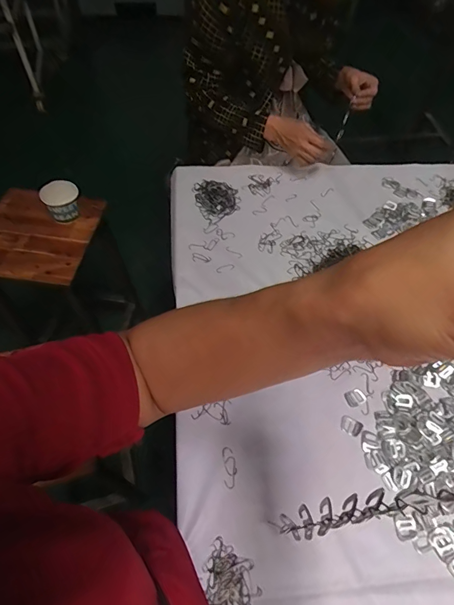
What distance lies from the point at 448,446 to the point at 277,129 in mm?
729

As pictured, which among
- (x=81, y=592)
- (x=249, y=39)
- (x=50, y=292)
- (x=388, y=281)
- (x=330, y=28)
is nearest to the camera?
(x=388, y=281)

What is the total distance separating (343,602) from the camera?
49.2cm

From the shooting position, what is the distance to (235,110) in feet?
3.024

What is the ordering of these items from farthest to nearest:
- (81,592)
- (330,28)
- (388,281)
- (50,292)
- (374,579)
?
(50,292), (330,28), (374,579), (81,592), (388,281)

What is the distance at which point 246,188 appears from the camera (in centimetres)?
92.2

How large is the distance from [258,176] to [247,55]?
0.274 metres

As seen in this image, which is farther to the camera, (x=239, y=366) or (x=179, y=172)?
(x=179, y=172)

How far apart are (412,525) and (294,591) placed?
0.192m

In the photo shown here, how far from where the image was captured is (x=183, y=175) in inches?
36.33

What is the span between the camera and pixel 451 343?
0.118 m

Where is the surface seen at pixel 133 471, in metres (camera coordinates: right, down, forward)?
(-0.285, 0.518, 1.165)

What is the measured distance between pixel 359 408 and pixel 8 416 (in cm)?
55.3

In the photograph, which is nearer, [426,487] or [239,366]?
[239,366]

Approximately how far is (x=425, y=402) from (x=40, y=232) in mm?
979

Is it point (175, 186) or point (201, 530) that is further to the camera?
point (175, 186)

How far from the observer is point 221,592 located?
1.618 ft

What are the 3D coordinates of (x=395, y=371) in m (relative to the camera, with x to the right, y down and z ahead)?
(0.298, 0.121, 0.671)

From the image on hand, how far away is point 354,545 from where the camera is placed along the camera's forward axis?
529mm

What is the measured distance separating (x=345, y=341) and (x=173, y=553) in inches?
16.31

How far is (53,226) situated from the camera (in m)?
1.023

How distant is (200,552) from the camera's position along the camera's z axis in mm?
515

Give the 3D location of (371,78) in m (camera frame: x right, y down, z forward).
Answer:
(0.355, -0.552, 0.937)
